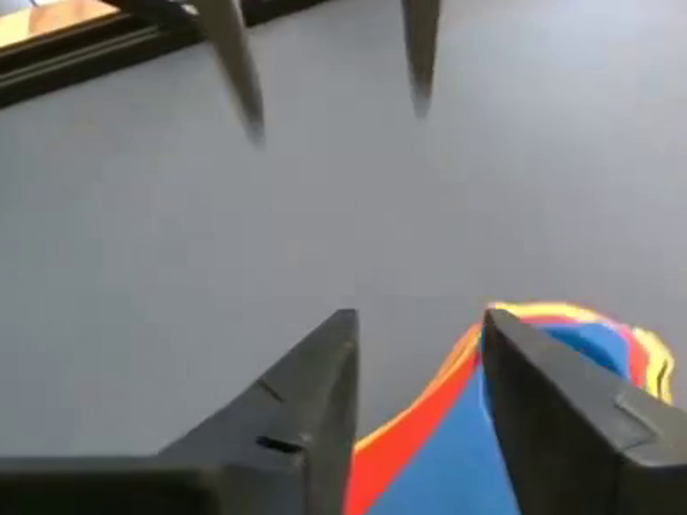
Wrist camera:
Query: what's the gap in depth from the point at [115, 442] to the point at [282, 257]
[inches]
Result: 2.1
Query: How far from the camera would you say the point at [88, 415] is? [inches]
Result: 12.3
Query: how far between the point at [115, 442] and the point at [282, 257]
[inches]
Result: 5.3
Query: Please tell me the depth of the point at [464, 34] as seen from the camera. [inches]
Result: 18.1
